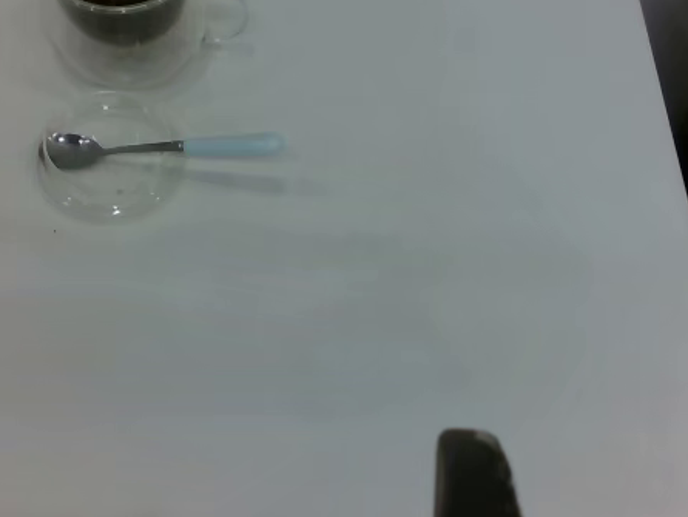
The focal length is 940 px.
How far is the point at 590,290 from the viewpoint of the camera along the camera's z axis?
542 millimetres

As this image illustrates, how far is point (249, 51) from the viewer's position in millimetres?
597

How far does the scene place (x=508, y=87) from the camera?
23.99 inches

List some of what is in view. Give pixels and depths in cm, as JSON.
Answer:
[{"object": "blue spoon", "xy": [167, 144], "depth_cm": 55.4}]

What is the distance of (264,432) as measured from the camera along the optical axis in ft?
1.563

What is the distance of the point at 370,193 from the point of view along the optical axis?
55.6 cm

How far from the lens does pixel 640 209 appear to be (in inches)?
22.62

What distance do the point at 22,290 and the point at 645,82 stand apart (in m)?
0.413

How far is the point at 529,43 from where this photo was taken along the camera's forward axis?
0.630m

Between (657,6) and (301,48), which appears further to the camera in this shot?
(657,6)

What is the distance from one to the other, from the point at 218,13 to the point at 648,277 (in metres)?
0.315

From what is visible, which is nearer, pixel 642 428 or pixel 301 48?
pixel 642 428

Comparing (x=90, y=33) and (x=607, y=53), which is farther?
(x=607, y=53)

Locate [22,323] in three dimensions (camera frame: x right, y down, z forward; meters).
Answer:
(-0.168, 0.034, 0.488)

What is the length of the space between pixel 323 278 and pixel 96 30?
0.197 metres

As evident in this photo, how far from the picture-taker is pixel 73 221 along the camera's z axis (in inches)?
20.51

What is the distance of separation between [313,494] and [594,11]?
0.389m

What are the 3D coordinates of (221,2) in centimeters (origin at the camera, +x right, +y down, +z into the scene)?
(-8.1, -16.9, 61.5)
